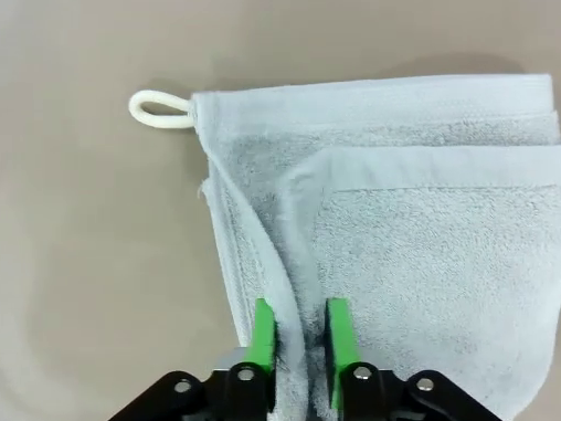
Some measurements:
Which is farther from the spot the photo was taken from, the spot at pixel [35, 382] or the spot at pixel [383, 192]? spot at pixel [35, 382]
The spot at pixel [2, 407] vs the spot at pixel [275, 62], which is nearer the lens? spot at pixel [275, 62]
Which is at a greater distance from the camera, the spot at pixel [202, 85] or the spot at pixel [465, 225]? spot at pixel [202, 85]
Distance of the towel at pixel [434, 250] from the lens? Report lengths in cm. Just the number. 15.9
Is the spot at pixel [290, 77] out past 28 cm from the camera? no
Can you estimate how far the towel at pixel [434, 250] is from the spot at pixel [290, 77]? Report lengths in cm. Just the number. 9.9
